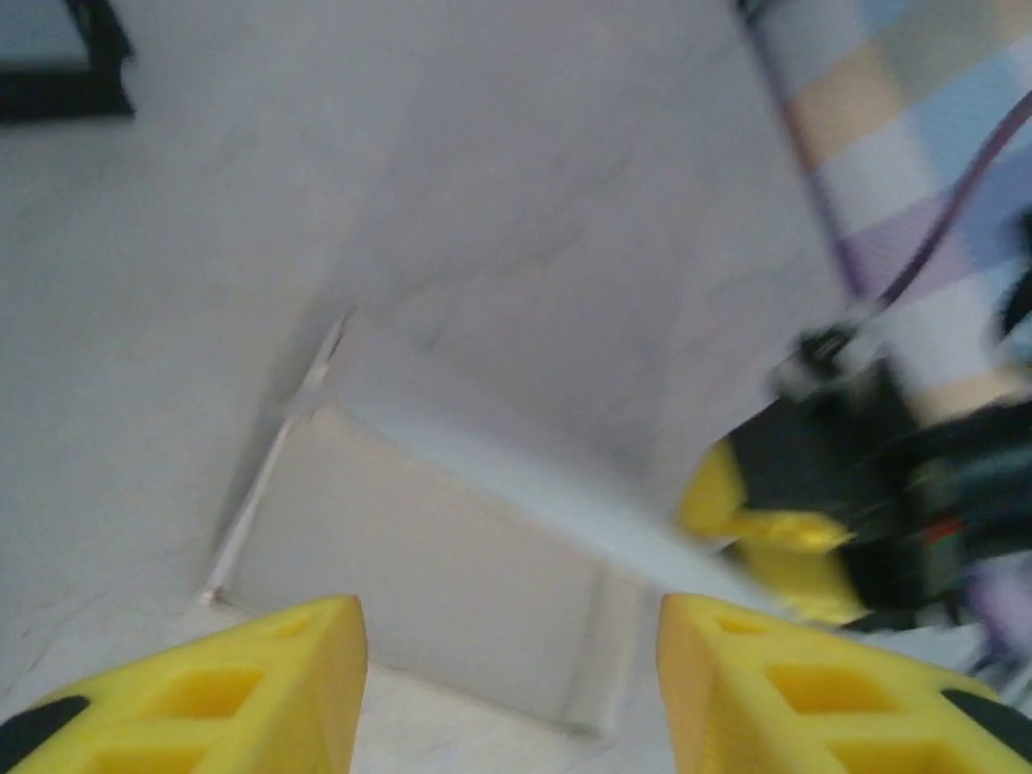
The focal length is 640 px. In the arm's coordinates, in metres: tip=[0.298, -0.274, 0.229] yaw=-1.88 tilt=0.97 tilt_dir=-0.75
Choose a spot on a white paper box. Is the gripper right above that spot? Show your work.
White paper box: at (437, 566)
Where the gripper would land: (242, 642)
Error right in the image ≈ 0.087 m
Error up in the image ≈ 0.035 m
Image right, in the arm's axes = (cos(yaw), sin(yaw)) = (cos(-1.88), sin(-1.88)) = (-0.304, -0.953)
Image up, in the arm's axes = (-sin(yaw), cos(yaw)) = (0.953, -0.304)
Move = error right × image right + error up × image up = 0.087 × (-0.304, -0.953) + 0.035 × (0.953, -0.304) = (0.007, -0.094) m
New position = tip + move = (0.298, -0.274) + (0.007, -0.094) = (0.305, -0.368) m
Length of the move = √(0.007² + (-0.094)²) = 0.094 m
Lined up (within 0.02 m)? 0.094 ≥ 0.02, so no
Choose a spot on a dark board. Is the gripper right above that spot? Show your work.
Dark board: at (55, 65)
Where the gripper would land: (242, 642)
Error right in the image ≈ -0.110 m
Error up in the image ≈ 0.217 m
Image right, in the arm's axes = (cos(yaw), sin(yaw)) = (cos(-1.88), sin(-1.88)) = (-0.304, -0.953)
Image up, in the arm's axes = (-sin(yaw), cos(yaw)) = (0.953, -0.304)
Move = error right × image right + error up × image up = -0.110 × (-0.304, -0.953) + 0.217 × (0.953, -0.304) = (0.240, 0.039) m
New position = tip + move = (0.298, -0.274) + (0.240, 0.039) = (0.538, -0.235) m
Length of the move = √(0.240² + 0.039²) = 0.243 m
Lined up (within 0.02 m)? 0.243 ≥ 0.02, so no
